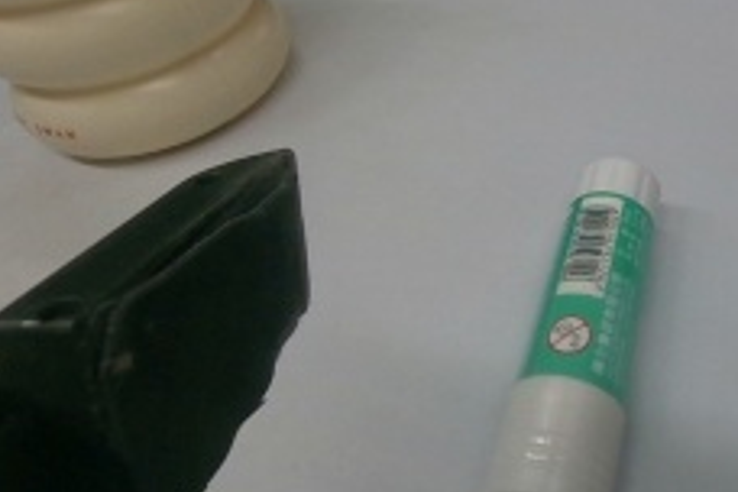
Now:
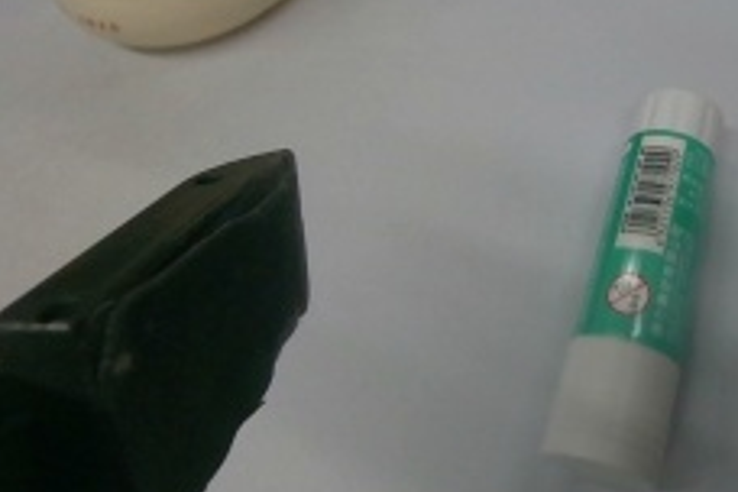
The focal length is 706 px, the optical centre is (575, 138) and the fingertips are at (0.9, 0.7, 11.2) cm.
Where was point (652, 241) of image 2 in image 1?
[592, 286]
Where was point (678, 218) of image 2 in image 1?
[617, 267]
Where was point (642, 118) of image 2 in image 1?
[581, 187]
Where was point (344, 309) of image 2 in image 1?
[301, 365]
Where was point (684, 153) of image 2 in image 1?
[622, 210]
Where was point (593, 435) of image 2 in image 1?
[539, 471]
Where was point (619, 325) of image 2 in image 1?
[561, 363]
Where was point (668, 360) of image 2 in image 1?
[611, 399]
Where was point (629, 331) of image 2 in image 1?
[571, 369]
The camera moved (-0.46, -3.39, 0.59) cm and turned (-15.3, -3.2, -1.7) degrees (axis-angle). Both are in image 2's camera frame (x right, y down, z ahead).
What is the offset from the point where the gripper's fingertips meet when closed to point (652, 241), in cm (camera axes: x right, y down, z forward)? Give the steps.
Same point in image 1: (592, 286)
Lens distortion: small
Corrected for the turn = (592, 286) rotated by (15.3, 3.2, 1.7) degrees = (630, 96)
Disparity in y = 96 - 241 = -145 px
Pixels from centre = 96 - 138 = -42 px
Depth = (focal length * move down - pixels from centre * move ahead) / disparity = (706 * (-3.39) - (-42) * 0.59) / (-145) = (-2393.34 - (-24.78)) / (-145) = -2368.56 / (-145) = 16.3 cm
Right of the camera = (x - centre x) * depth / focal length = (652 - 575) * 16.3 / 706 = 1.8 cm
Down from the camera = (y - centre y) * depth / focal length = (241 - 138) * 16.3 / 706 = 2.4 cm
Offset = (right, down, depth) - fingertips = (1.8, 2.4, 16.3) - (0.9, 0.7, 11.2) = (0.9, 1.7, 5.1) cm
Would the fingertips close on that exact spot? no
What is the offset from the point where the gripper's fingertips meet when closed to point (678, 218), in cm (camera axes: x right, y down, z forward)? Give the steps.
Same point in image 1: (617, 267)
Lens distortion: small
Corrected for the turn = (617, 267) rotated by (15.3, 3.2, 1.7) degrees = (655, 79)
Disparity in y = 79 - 218 = -139 px
Pixels from centre = 79 - 138 = -59 px
Depth = (focal length * move down - pixels from centre * move ahead) / disparity = (706 * (-3.39) - (-59) * 0.59) / (-139) = (-2393.34 - (-34.81)) / (-139) = -2358.53 / (-139) = 17.0 cm
Right of the camera = (x - centre x) * depth / focal length = (678 - 575) * 17.0 / 706 = 2.5 cm
Down from the camera = (y - centre y) * depth / focal length = (218 - 138) * 17.0 / 706 = 1.9 cm
Offset = (right, down, depth) - fingertips = (2.5, 1.9, 17.0) - (0.9, 0.7, 11.2) = (1.6, 1.2, 5.8) cm
Would the fingertips close on that exact spot? no
